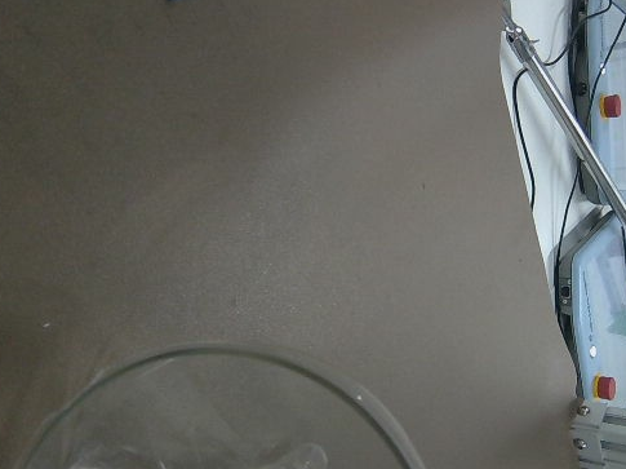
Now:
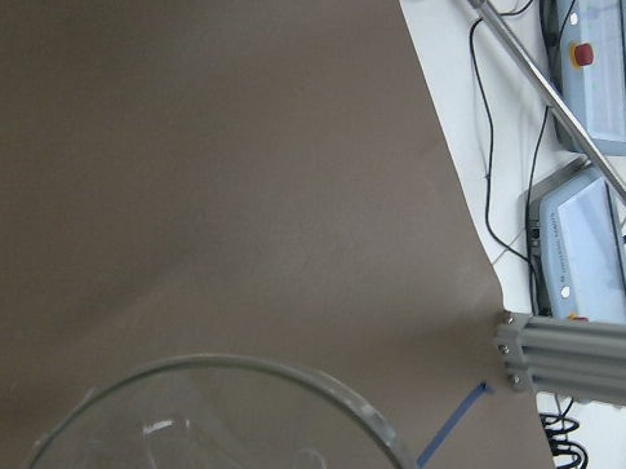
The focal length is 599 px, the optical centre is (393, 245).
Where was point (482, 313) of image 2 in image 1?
[559, 404]
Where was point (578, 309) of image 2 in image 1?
[602, 367]
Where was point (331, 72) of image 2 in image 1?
[445, 163]
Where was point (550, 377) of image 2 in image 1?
out of view
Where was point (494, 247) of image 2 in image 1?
hidden
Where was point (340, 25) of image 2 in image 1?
[454, 107]
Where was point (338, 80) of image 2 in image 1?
[452, 171]
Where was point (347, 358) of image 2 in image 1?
out of view
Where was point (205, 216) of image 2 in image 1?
[335, 352]
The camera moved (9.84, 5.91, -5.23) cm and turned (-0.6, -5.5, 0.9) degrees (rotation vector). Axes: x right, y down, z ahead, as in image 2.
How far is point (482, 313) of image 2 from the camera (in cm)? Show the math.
In image 1: (559, 404)
Lens distortion: small
Corrected for the turn = (559, 404) rotated by (0.6, 5.5, -0.9) degrees = (625, 399)
Disparity in x = 625 - 482 = 143 px
Pixels from centre = 625 - 393 = 232 px
Depth = (focal length * move right - pixels from centre * move ahead) / disparity = (599 * 9.84 - 232 * (-5.23)) / 143 = (5894.16 - (-1213.36)) / 143 = 7107.52 / 143 = 49.7 cm
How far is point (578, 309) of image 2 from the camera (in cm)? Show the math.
In image 1: (602, 367)
Lens distortion: small
Corrected for the turn = (602, 367) rotated by (0.6, 5.5, -0.9) degrees = (670, 361)
Disparity in x = 670 - 578 = 92 px
Pixels from centre = 670 - 393 = 277 px
Depth = (focal length * move right - pixels from centre * move ahead) / disparity = (599 * 9.84 - 277 * (-5.23)) / 92 = (5894.16 - (-1448.71)) / 92 = 7342.87 / 92 = 79.8 cm
